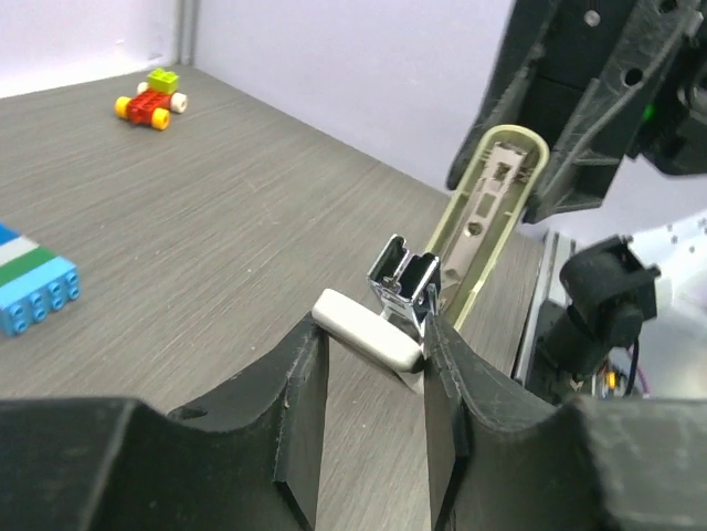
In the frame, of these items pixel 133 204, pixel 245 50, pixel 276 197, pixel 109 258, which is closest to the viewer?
pixel 109 258

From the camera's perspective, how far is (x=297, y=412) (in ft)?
0.30

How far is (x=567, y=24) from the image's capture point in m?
0.23

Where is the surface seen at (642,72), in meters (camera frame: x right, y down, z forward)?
(0.126, -0.084, 0.199)

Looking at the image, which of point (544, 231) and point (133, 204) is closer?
point (133, 204)

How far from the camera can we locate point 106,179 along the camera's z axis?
560 mm

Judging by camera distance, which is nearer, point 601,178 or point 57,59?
point 601,178

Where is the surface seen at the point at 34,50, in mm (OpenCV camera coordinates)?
(-424, -287, 656)

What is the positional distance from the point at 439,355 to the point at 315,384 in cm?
3.2

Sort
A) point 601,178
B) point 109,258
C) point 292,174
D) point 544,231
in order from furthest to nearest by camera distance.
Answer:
point 544,231 → point 292,174 → point 109,258 → point 601,178

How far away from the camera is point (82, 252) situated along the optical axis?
46.6 centimetres

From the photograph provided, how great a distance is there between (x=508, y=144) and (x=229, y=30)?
785 mm

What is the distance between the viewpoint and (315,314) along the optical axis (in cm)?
12.2

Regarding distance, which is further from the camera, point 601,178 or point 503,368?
point 503,368

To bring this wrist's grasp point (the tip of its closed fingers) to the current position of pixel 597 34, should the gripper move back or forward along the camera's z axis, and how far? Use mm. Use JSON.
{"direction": "forward", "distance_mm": 72}

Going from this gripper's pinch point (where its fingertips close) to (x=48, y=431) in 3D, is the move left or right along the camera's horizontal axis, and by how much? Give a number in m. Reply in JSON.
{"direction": "left", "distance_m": 0.027}

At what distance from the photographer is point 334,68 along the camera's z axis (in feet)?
2.57

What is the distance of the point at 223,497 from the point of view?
58 mm

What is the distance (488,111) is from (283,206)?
0.43m

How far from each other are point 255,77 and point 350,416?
0.67 m

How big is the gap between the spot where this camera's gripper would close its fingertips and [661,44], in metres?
0.18

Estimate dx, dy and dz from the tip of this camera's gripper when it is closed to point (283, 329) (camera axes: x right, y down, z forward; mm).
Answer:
(-72, 42, 309)

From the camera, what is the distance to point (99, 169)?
571 mm

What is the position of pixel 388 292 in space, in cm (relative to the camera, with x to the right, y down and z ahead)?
(1.0, 0.8, 13.3)

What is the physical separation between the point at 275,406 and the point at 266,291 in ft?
1.38

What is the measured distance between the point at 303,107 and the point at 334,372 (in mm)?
556

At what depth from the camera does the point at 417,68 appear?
0.73 metres
